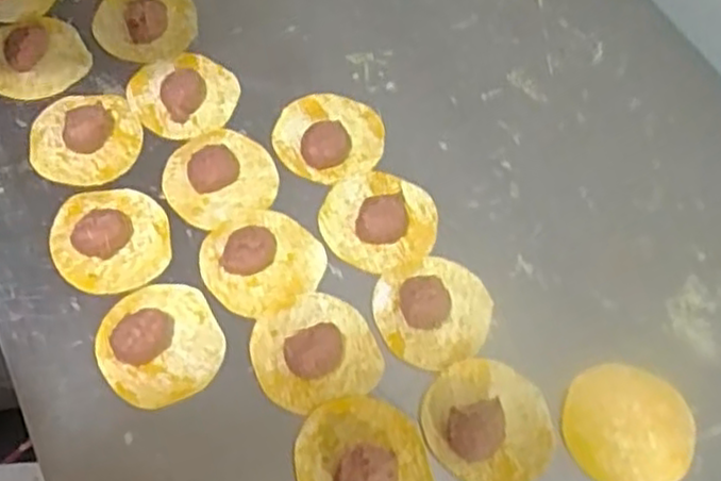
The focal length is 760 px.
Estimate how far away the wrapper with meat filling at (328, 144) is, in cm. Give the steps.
Opposite edges: (271, 139), (385, 139)
True size ≈ 8.7 cm
Apparent size = 385 - 271 = 114 px
Depth = focal length × true size / apparent size = 760 × 8.7 / 114 = 58.0 cm
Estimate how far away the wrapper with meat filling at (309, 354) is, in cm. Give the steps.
Opposite edges: (253, 372), (372, 332)
True size ≈ 8.2 cm
Apparent size = √((372 - 253)² + (372 - 332)²) = 126 px
Depth = focal length × true size / apparent size = 760 × 8.2 / 126 = 49.5 cm
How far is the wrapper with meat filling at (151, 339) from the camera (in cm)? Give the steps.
Opposite edges: (93, 346), (226, 346)
True size ≈ 8.6 cm
Apparent size = 226 - 93 = 133 px
Depth = focal length × true size / apparent size = 760 × 8.6 / 133 = 49.1 cm
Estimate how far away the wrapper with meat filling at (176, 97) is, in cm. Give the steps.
Opposite edges: (125, 92), (241, 92)
True size ≈ 9.1 cm
Apparent size = 241 - 125 = 116 px
Depth = focal length × true size / apparent size = 760 × 9.1 / 116 = 59.6 cm
